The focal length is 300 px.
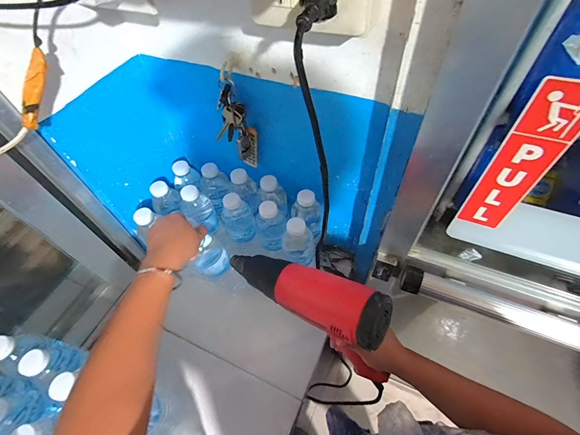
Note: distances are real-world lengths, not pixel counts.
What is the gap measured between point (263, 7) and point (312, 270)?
12.64 inches

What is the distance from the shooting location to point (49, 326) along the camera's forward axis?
2.000ft

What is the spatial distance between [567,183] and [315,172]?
54.87 inches

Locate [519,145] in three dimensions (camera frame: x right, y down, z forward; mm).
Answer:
(227, -71, 295)

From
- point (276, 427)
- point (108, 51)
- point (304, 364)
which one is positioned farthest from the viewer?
point (304, 364)

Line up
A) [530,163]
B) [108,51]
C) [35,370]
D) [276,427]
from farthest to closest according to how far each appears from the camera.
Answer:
1. [276,427]
2. [108,51]
3. [35,370]
4. [530,163]

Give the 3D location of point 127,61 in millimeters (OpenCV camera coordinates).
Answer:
(-261, -250, 480)

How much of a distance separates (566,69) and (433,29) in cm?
109.1

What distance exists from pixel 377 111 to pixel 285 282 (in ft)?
0.859

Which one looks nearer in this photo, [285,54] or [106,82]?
[285,54]

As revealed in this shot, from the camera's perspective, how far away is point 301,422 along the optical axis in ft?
3.991

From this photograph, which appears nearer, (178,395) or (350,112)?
(350,112)

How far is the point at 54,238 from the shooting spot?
18.59 inches

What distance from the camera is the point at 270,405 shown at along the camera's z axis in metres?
0.535

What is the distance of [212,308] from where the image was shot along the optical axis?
1.991 feet

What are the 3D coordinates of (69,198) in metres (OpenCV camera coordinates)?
(-0.363, -0.032, 0.492)

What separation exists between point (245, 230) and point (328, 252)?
0.686 feet

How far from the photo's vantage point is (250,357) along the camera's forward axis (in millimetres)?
576

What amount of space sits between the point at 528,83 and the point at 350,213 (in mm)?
979

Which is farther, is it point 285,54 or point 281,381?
point 281,381

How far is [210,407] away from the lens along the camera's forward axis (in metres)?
0.533

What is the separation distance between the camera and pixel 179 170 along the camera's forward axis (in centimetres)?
59.1

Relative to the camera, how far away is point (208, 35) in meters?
0.402
